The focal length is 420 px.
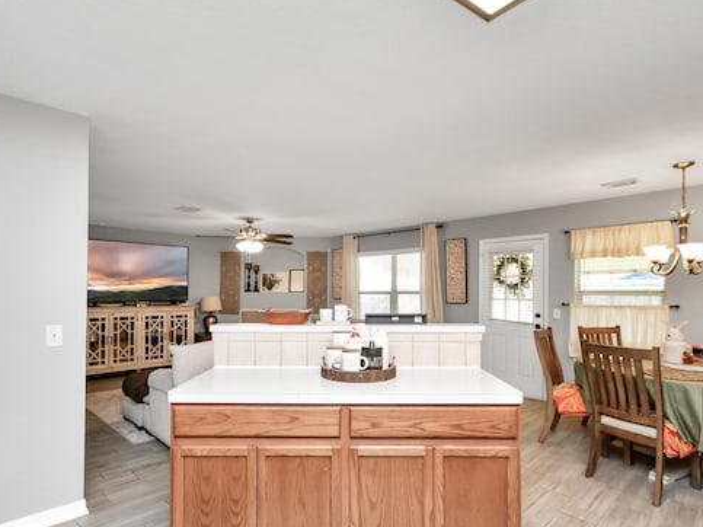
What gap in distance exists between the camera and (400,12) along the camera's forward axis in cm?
160

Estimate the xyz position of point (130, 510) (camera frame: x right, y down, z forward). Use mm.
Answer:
(-1311, 1465, 2417)

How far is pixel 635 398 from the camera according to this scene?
2.67m

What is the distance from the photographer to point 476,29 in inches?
66.9

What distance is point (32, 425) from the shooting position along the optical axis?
7.26ft

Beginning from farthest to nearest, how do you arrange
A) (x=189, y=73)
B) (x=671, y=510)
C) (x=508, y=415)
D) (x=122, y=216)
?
(x=122, y=216)
(x=671, y=510)
(x=189, y=73)
(x=508, y=415)

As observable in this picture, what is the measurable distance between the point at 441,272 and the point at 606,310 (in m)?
2.25

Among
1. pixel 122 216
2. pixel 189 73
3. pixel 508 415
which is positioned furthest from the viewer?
pixel 122 216

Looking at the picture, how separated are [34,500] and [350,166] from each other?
301cm

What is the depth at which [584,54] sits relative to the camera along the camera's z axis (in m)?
1.85

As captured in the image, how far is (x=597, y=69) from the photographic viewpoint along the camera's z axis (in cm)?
197

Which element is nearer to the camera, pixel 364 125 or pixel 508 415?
pixel 508 415

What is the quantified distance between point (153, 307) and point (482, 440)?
6004 millimetres

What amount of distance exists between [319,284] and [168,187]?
410 centimetres

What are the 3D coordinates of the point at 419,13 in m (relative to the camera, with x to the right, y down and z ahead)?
(0.26, -0.93, 1.61)

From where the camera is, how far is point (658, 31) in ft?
5.50

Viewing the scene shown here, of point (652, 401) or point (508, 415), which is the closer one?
point (508, 415)

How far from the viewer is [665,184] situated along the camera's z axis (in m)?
3.98

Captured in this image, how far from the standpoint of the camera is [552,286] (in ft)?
16.4

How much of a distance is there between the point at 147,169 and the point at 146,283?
367 cm

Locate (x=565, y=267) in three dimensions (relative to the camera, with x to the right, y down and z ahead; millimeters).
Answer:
(2517, 52, 4904)

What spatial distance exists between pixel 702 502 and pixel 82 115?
4.40 meters

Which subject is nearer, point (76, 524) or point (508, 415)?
point (508, 415)
